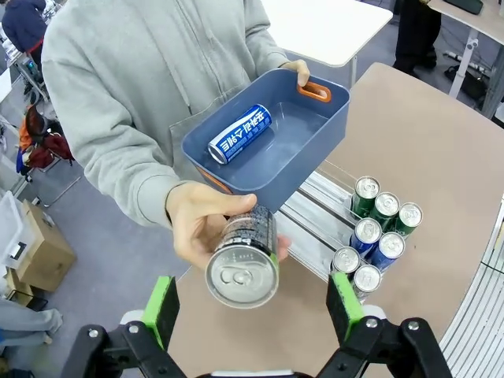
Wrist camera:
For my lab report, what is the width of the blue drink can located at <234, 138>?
about 53 millimetres

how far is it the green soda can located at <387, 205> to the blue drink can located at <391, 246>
about 85 millimetres

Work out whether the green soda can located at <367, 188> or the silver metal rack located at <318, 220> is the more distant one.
the silver metal rack

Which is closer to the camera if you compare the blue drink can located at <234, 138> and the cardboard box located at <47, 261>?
the blue drink can

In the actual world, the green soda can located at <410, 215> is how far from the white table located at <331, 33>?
about 905 millimetres

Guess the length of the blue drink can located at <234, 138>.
about 141 millimetres

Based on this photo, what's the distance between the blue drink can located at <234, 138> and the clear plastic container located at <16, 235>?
about 1726 millimetres

